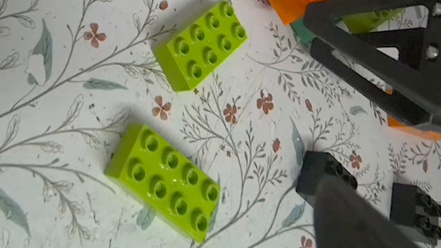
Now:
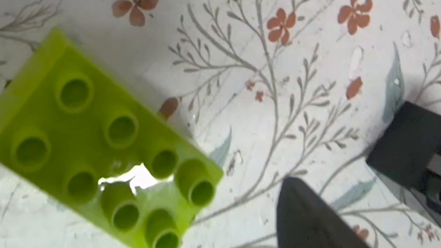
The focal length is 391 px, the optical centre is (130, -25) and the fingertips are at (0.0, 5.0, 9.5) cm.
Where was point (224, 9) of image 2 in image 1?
[201, 106]
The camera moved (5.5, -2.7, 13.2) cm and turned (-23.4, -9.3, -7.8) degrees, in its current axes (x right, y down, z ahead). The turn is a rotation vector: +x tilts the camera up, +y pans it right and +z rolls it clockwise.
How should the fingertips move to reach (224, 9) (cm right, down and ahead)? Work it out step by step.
Match in image 1: (201, 106)
Lens distortion: small, but non-square pixels can throw off triangulation
Depth by eye ≈ 12.7 cm
Right of the camera = (x - centre x) · depth / focal length = (224 - 130) · 12.7 / 391 = 3.1 cm
Down from the camera = (y - centre y) · depth / focal length = (9 - (-25)) · 12.7 / 391 = 1.1 cm
Offset = (right, down, depth) - fingertips = (3.1, 1.1, 12.7) - (0.0, 5.0, 9.5) = (3.1, -3.9, 3.2) cm
If I closed now, would that point be between the fingertips? no
